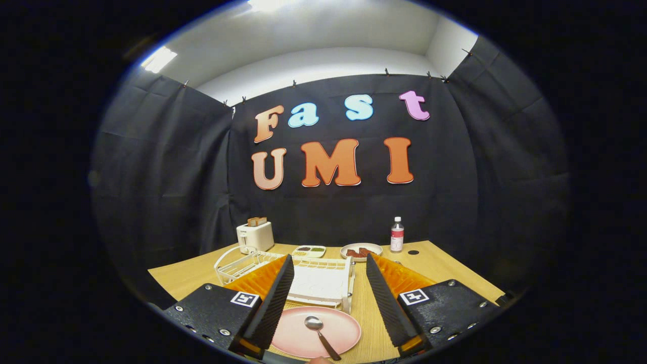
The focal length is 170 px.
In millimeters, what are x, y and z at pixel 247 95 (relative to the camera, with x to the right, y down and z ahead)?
(-770, -1024, 1212)

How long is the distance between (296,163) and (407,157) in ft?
2.093

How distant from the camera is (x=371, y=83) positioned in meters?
0.879

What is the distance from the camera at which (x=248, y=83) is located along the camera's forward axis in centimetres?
124.0

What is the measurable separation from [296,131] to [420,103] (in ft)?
2.740

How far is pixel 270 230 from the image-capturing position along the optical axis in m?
0.782

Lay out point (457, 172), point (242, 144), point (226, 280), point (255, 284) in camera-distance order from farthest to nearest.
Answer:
1. point (242, 144)
2. point (457, 172)
3. point (226, 280)
4. point (255, 284)

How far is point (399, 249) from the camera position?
0.633 metres

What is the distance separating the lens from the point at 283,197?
97.4 centimetres

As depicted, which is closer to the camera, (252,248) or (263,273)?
(263,273)

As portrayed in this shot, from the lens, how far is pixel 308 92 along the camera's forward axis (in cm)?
98.2

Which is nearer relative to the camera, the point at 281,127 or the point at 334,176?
the point at 334,176

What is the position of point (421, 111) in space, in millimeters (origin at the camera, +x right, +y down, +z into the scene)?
(579, -543, 797)

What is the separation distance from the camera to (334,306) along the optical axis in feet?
1.002

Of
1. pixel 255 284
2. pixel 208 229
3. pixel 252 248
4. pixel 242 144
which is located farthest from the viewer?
pixel 242 144

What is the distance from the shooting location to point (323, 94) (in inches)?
37.59

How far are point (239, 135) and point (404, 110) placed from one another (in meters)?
1.183

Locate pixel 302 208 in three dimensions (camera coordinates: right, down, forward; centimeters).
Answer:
(-15.0, 13.1, 94.1)

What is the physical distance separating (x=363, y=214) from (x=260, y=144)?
0.851 meters

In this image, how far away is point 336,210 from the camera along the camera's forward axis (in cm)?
89.5

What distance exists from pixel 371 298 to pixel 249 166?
1099mm

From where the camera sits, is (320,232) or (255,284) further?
(320,232)

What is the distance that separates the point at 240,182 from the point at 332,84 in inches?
40.62
